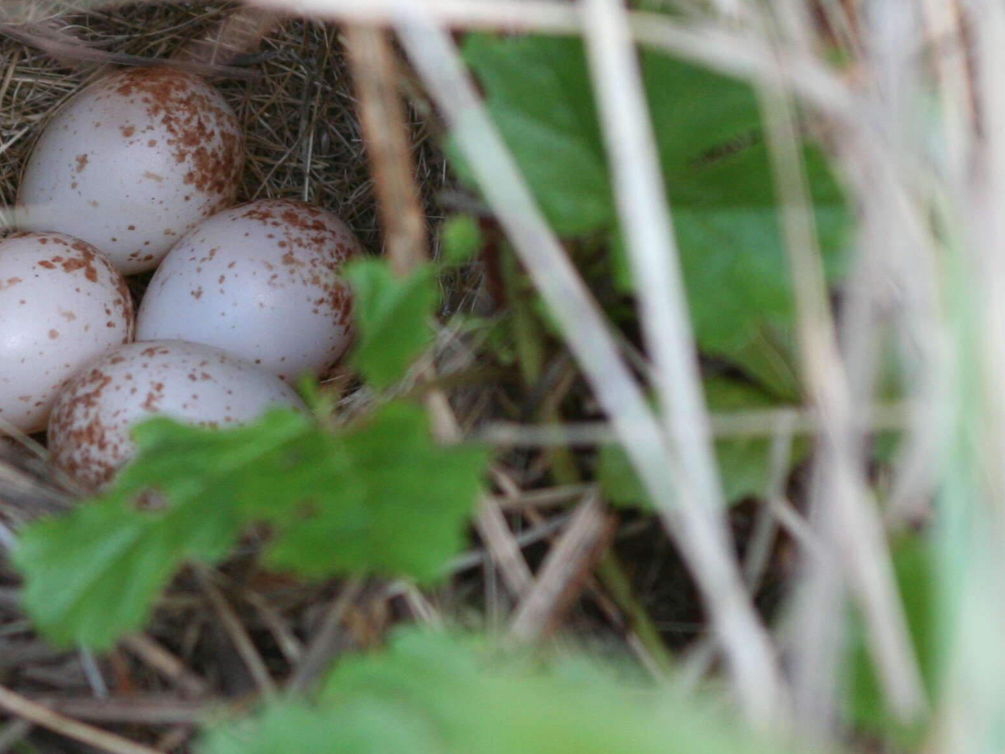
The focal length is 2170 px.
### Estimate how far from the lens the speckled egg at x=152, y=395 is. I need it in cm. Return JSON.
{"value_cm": 14.7}

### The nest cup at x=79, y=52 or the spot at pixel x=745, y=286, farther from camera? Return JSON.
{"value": "nest cup at x=79, y=52"}

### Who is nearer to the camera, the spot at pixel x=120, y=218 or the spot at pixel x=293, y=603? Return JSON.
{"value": "spot at pixel x=293, y=603"}

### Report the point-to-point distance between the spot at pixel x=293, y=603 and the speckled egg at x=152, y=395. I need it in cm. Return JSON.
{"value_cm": 3.8}

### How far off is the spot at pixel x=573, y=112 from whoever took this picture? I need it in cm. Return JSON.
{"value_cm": 10.3}

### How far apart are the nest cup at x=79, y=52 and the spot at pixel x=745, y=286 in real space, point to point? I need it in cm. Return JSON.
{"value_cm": 10.2}

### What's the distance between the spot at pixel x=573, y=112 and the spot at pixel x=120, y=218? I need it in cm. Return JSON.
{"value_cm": 8.0}

